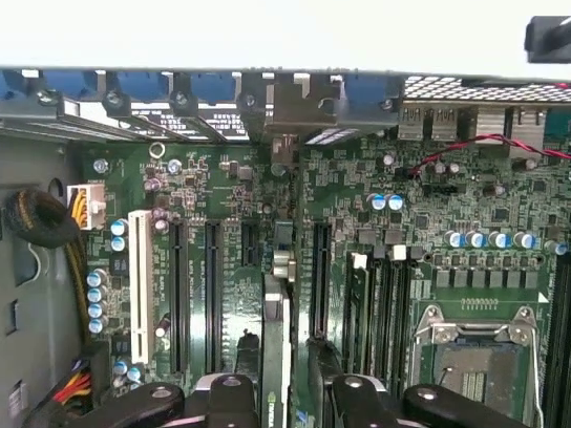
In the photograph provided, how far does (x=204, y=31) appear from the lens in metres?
0.081

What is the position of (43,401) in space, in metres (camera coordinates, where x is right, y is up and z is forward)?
(-0.117, -0.091, 0.191)

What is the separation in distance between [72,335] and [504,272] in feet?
0.830

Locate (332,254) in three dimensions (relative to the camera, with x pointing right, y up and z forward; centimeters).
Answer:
(2.7, -2.3, 24.1)

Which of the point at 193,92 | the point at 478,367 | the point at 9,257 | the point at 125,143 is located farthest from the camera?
the point at 478,367

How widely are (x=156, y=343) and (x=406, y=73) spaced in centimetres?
21.2

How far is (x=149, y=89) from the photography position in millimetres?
112

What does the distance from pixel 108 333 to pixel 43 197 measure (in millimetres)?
93

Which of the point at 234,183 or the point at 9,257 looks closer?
the point at 9,257

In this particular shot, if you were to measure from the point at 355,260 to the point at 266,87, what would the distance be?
12.6 cm

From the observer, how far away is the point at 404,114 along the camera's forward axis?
22.0 cm

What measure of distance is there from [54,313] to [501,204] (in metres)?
0.256

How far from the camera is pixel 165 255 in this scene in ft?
0.775

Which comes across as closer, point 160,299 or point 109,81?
point 109,81

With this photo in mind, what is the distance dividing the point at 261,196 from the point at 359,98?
127 millimetres

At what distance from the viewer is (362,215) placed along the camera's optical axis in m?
0.240

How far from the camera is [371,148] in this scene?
0.237 meters

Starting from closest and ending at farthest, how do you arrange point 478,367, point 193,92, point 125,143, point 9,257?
1. point 193,92
2. point 9,257
3. point 125,143
4. point 478,367

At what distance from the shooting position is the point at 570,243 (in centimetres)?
24.6

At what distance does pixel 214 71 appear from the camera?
85 millimetres

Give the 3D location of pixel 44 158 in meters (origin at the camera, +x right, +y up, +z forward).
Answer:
(-0.121, 0.028, 0.201)

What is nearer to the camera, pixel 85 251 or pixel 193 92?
pixel 193 92

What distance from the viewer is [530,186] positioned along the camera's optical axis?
24.4 cm
